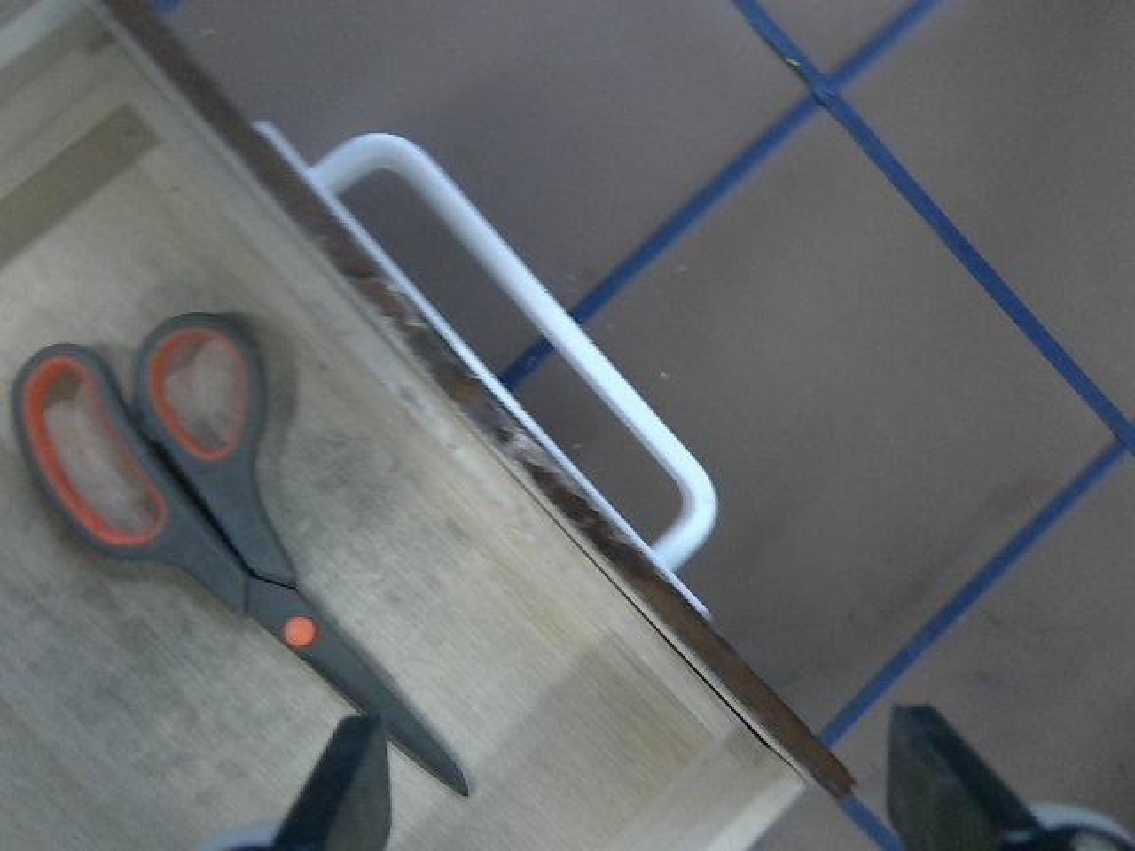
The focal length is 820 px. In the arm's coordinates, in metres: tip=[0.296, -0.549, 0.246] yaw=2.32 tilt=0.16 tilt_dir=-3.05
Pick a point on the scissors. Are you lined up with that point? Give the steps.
Scissors: pixel (180, 504)
Spot straight below the gripper: (574, 601)
Offset right in the image: about -0.127 m
Offset up in the image: about 0.039 m
Image right, in the arm's axes = (cos(yaw), sin(yaw)) = (cos(2.32), sin(2.32)) = (-0.681, 0.732)
Image up, in the arm's axes = (-sin(yaw), cos(yaw)) = (-0.732, -0.681)
Move = offset right * image right + offset up * image up = -0.127 * (-0.681, 0.732) + 0.039 * (-0.732, -0.681) = (0.058, -0.120) m
New position = tip + move = (0.296, -0.549) + (0.058, -0.120) = (0.354, -0.669) m
Length of the move = sqrt(0.058^2 + (-0.120)^2) = 0.133 m
Lined up (within 0.02 m)? 0.133 >= 0.02, so no
